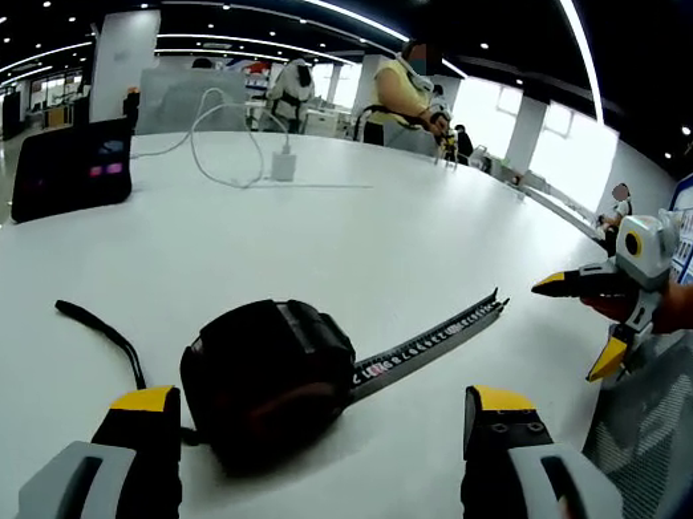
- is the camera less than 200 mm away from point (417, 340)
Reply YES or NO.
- NO
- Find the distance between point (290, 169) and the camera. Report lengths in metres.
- 0.515 m
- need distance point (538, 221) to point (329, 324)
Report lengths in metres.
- 1.196 m
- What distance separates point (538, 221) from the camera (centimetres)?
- 97.8 cm
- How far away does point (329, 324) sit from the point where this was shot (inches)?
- 5.0 in
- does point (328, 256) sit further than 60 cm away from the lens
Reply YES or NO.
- NO
